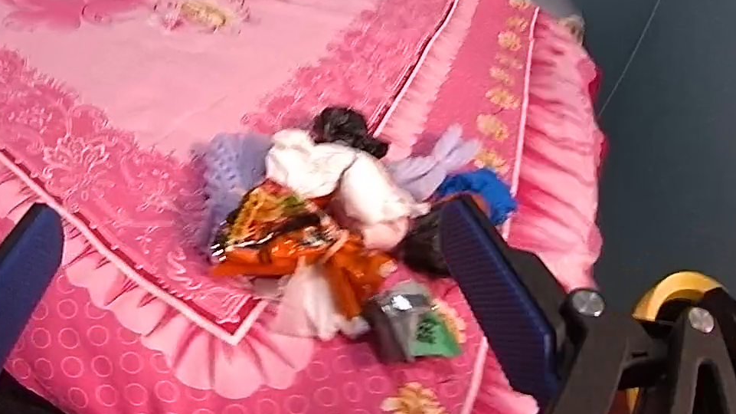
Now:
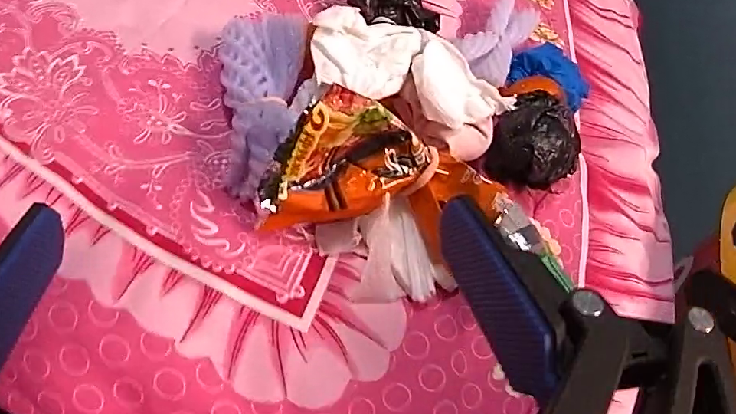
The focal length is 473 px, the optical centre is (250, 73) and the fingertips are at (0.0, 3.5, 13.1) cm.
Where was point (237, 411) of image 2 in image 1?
[174, 389]
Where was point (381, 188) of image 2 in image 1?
[298, 253]
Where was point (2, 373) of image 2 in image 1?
[14, 346]
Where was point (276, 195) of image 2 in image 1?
[224, 248]
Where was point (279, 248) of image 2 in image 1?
[226, 289]
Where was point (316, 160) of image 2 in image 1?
[255, 228]
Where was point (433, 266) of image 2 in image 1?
[337, 317]
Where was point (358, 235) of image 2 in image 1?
[282, 286]
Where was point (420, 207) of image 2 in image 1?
[332, 273]
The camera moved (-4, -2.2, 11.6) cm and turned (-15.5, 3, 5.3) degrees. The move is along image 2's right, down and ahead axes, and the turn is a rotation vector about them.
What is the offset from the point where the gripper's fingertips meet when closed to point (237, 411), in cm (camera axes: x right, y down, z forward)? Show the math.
Match in image 1: (174, 389)
Lens distortion: noticeable, but triangulation still works here
With the camera's turn undone = (174, 389) rotated by (15.5, -3, -5.3) degrees = (180, 236)
Disparity in y = 236 - 411 = -175 px
Pixels from centre = 236 - 73 = 163 px
Depth = (focal length · move down - pixels from centre · move ahead) / disparity = (473 · (-2.2) - 163 · 11.6) / (-175) = (-1040.6 - 1890.8) / (-175) = -2931.4 / (-175) = 16.8 cm
Right of the camera ≈ -0.6 cm
Down from the camera ≈ 14.8 cm
Offset = (right, down, depth) - fingertips = (-0.6, 14.8, 16.8) - (0.0, 3.5, 13.1) = (-0.6, 11.3, 3.7) cm
Would closing now pinch that exact spot? no
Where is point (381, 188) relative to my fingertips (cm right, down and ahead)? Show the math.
Match in image 1: (298, 253)
Lens distortion: small
With the camera's turn undone = (298, 253) rotated by (15.5, -3, -5.3) degrees = (280, 113)
Disparity in x = 280 - 381 = -101 px
Pixels from centre = 280 - 250 = 30 px
Depth = (focal length · move right - pixels from centre · move ahead) / disparity = (473 · (-4) - 30 · 11.6) / (-101) = (-1892 - 348) / (-101) = -2240 / (-101) = 22.2 cm
Right of the camera ≈ 6.5 cm
Down from the camera ≈ 5.7 cm
Offset = (right, down, depth) - fingertips = (6.5, 5.7, 22.2) - (0.0, 3.5, 13.1) = (6.5, 2.2, 9.1) cm
Would closing now pinch that exact spot? no
